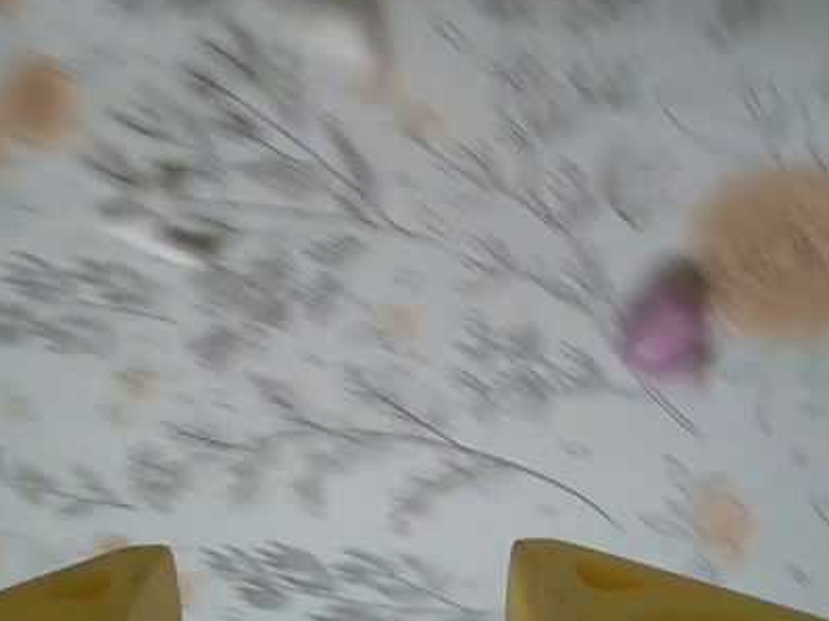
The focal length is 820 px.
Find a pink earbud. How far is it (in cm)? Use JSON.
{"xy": [669, 324], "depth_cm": 19.2}
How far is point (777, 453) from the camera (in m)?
0.187
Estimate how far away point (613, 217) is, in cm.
19.3
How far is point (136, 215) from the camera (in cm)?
25.4
